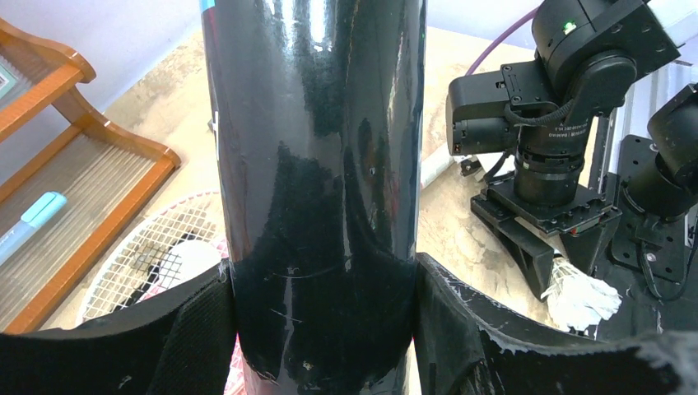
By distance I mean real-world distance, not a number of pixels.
- Estimate the distance that separates the spot at pixel [332, 282] and the spot at pixel [651, 318]. Tell me briefly.
- Straight line: 40.7 cm.
- i need the depth for the spot at pixel [44, 123]
Tell me briefly.
- 48.3 cm, roughly.
- Which object, the spot at pixel [384, 202] or the spot at pixel [663, 322], has more distance to the camera? Tell me briefly.
- the spot at pixel [663, 322]
- camera to the spot at pixel [332, 282] distance pls
Tell me briefly.
- Looks like 9.8 cm.
- depth from camera for the spot at pixel [500, 184]
Tell me briefly.
- Roughly 37.7 cm.
- distance the spot at pixel [663, 322] and the spot at pixel [384, 202]
Tell me briefly.
- The distance is about 40.7 cm.
- Distance of the spot at pixel [383, 50] from the lens? Tell me briefly.
- It's 8.5 cm away.
